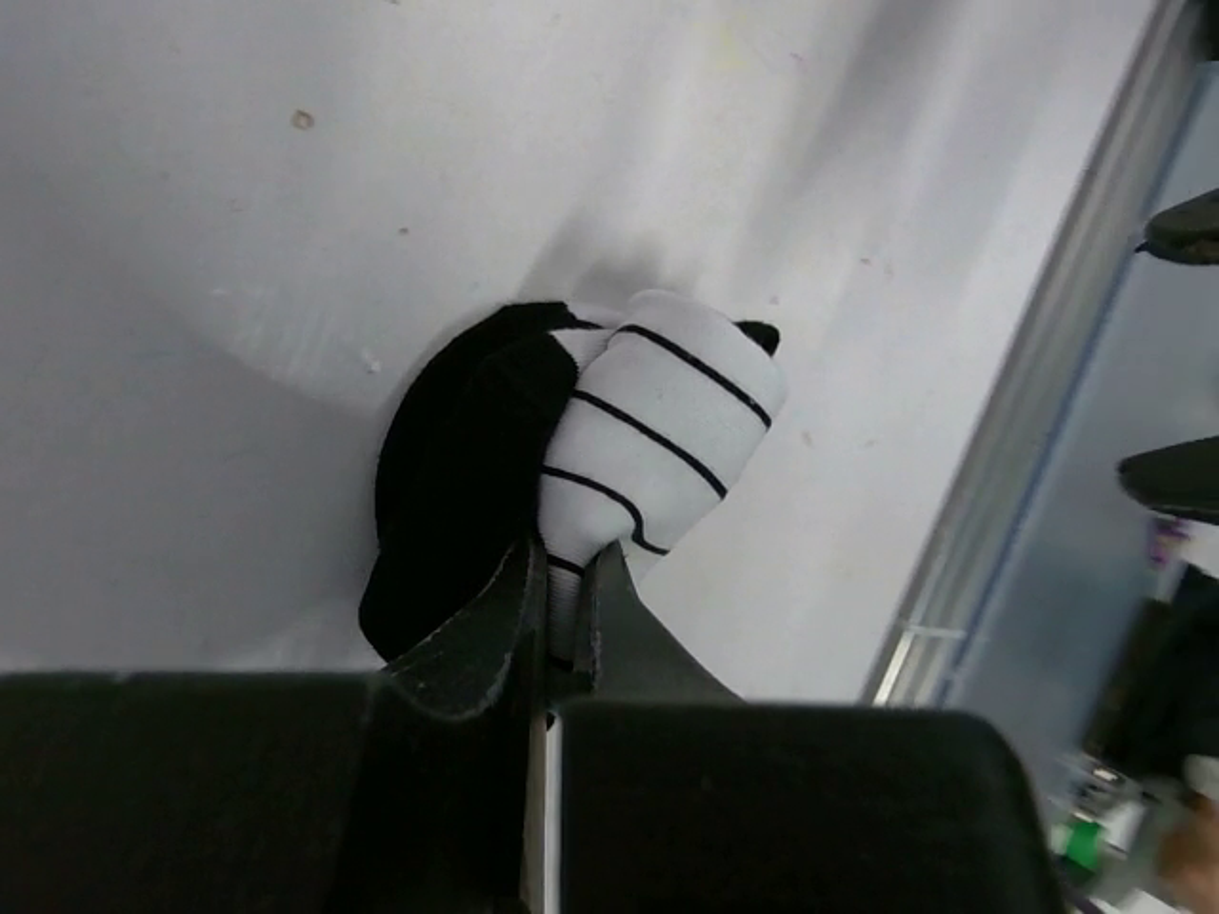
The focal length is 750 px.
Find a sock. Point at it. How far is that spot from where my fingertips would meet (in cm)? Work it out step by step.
Where the fingertips would meet: pixel (577, 550), depth ~ 14.9 cm
Sock: pixel (661, 427), depth ~ 13.3 cm
Ahead = object depth - fingertip depth = 13.3 - 14.9 = -1.6 cm
Right of the fingertips ~ 1.6 cm
Down from the fingertips ~ -2.4 cm
Distance = sqrt(ahead**2 + right**2 + down**2) = sqrt((-1.6)**2 + 1.6**2 + (-2.4)**2) = 3.3 cm
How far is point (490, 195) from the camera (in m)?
0.136
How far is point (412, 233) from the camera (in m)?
0.129
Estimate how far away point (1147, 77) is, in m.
0.318
